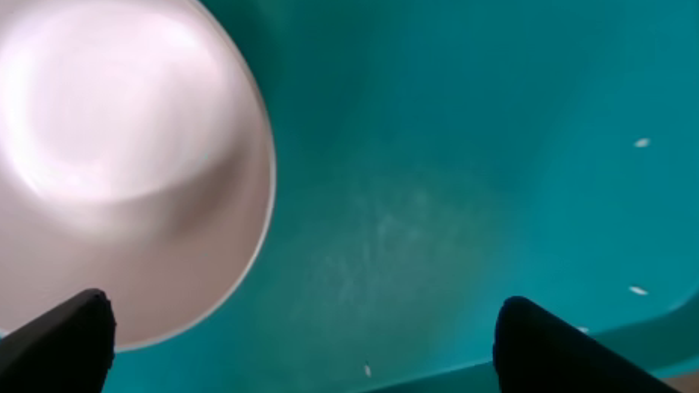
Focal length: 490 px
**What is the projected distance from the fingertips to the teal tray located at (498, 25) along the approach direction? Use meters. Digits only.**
0.094

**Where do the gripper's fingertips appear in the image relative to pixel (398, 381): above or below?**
above

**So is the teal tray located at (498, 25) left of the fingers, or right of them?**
right

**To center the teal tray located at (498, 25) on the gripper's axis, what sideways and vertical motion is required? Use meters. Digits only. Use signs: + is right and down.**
0.065, -0.035

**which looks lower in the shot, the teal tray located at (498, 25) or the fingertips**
the fingertips

